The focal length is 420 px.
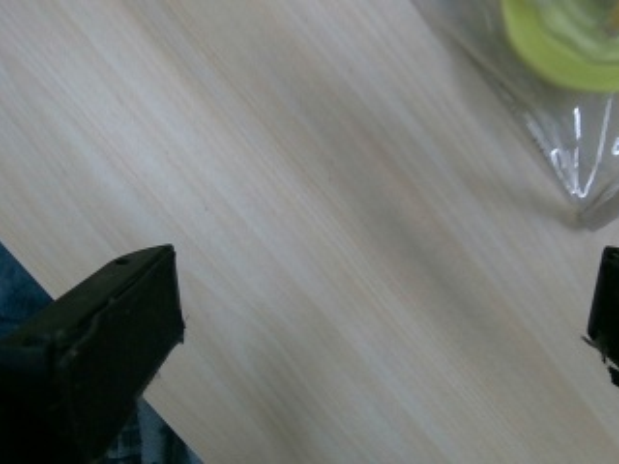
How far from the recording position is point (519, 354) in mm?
222

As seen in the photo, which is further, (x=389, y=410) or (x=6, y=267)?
(x=6, y=267)

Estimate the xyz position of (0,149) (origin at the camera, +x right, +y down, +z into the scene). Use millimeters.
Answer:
(-158, -43, 230)

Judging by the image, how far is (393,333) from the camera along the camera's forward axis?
0.225 m

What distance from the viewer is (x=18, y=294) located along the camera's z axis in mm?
290

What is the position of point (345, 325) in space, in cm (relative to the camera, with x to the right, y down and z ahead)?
(2.0, 5.1, 22.7)

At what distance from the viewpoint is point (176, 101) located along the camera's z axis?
0.221m

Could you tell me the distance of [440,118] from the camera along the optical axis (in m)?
0.212

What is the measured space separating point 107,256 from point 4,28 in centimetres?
12.4

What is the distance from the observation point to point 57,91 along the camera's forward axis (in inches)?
8.86

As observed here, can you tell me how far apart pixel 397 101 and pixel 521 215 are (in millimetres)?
89

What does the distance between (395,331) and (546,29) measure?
160mm

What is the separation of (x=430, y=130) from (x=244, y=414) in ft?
0.604

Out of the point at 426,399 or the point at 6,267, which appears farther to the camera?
the point at 6,267

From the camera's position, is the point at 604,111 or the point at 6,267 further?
the point at 6,267

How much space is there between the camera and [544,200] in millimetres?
212

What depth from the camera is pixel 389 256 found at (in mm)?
221
